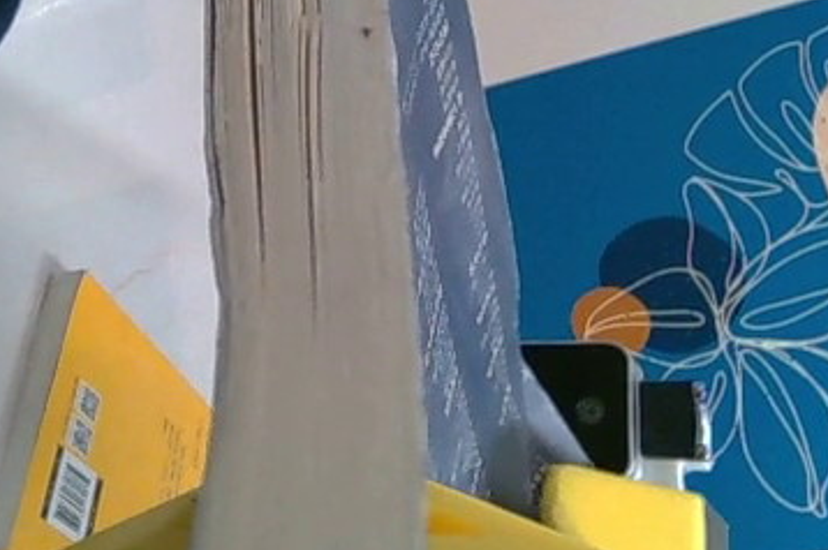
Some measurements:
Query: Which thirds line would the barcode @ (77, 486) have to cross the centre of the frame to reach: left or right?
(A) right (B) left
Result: (A) right
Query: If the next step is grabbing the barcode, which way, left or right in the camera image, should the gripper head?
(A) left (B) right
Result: (A) left
